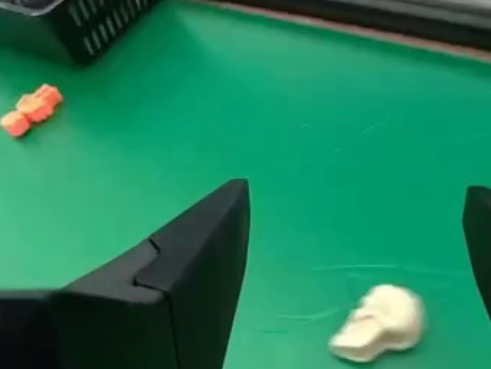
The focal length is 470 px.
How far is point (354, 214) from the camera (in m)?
0.202
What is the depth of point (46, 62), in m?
0.309
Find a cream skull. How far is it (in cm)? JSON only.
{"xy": [379, 325], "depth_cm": 16.2}
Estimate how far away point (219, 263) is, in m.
0.081
